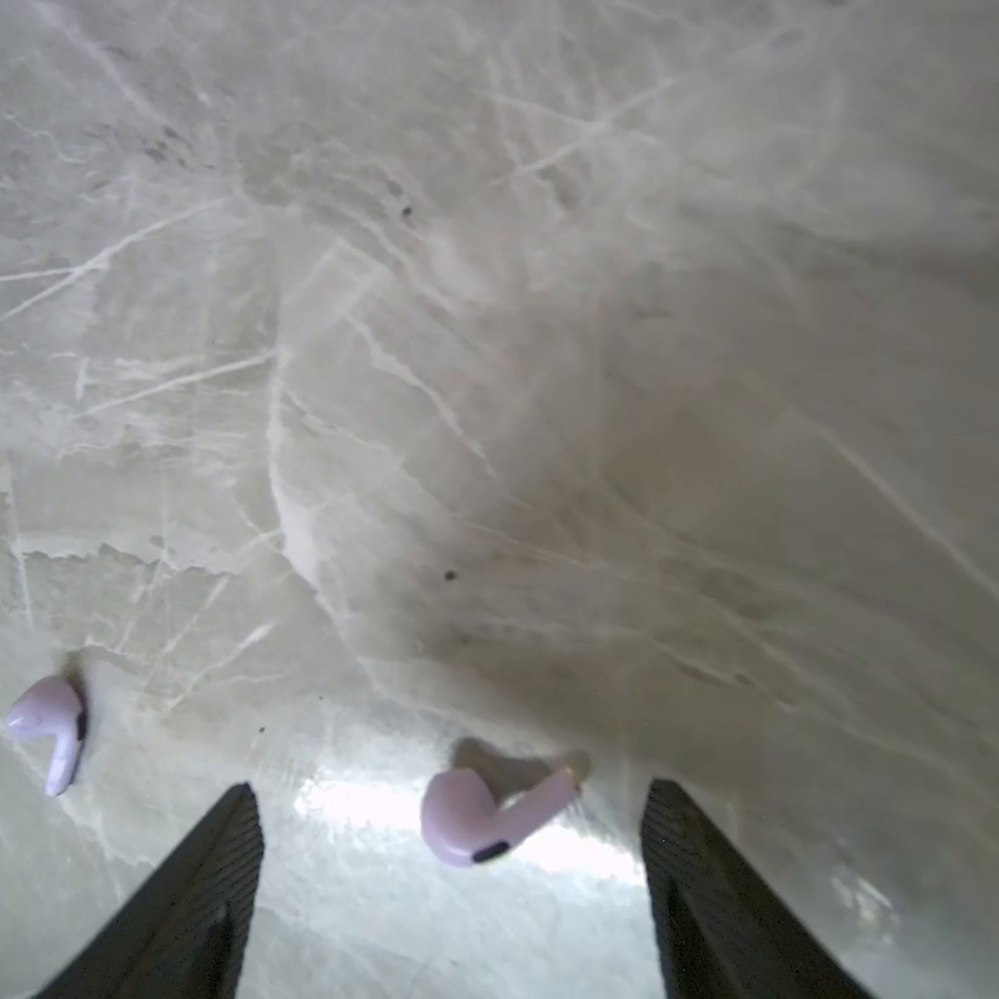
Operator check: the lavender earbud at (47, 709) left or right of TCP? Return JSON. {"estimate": "left"}
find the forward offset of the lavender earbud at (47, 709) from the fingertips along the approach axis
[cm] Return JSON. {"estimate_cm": 4.9}
